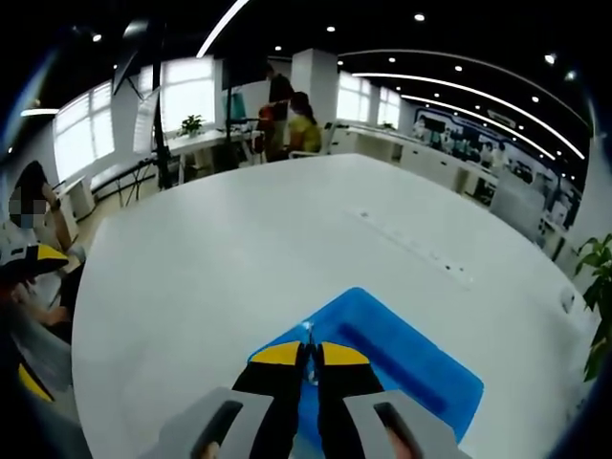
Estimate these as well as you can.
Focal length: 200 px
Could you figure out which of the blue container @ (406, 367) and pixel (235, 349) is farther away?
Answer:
That would be pixel (235, 349).
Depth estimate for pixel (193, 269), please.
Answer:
About 25.9 cm.
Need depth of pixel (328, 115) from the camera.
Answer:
The camera is 361.9 cm from pixel (328, 115).
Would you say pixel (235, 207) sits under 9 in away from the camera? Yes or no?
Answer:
no
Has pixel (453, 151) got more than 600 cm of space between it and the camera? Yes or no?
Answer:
no
